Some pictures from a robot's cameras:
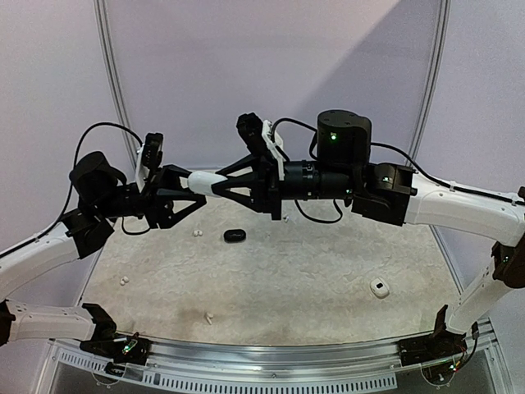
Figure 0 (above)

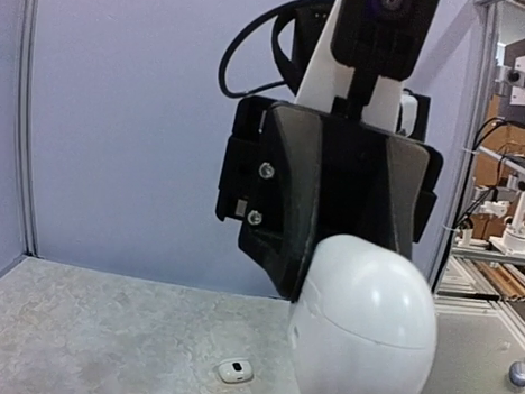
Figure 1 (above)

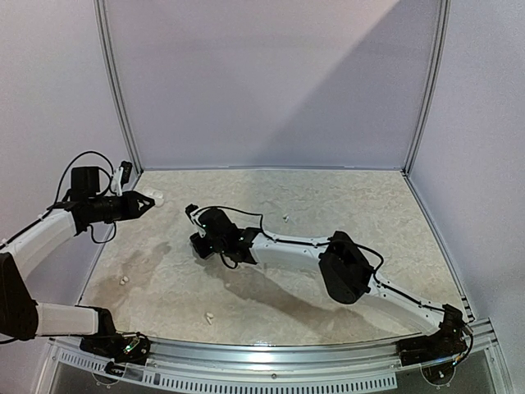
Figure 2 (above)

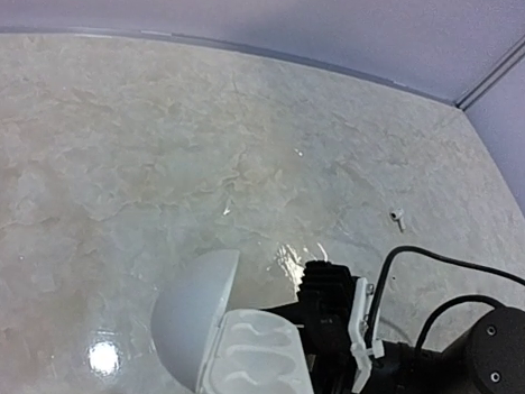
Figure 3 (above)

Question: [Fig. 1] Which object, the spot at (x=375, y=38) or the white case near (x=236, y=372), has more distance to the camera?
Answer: The white case near (x=236, y=372).

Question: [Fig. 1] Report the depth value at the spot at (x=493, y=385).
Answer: About 57.5 cm.

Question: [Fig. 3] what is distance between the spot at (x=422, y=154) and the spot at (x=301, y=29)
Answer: About 28.7 cm.

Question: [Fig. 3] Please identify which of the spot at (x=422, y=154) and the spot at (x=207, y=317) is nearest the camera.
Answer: The spot at (x=207, y=317).

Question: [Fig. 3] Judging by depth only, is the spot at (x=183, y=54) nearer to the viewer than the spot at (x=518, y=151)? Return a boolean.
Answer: True

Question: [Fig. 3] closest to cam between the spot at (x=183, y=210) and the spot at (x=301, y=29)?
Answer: The spot at (x=183, y=210).

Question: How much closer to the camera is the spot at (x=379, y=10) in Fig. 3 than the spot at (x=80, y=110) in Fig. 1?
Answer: 22.5 cm.

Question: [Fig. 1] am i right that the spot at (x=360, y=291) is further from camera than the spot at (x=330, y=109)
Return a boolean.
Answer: False

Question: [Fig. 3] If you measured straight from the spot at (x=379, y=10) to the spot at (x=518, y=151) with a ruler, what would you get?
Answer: About 53.7 cm.

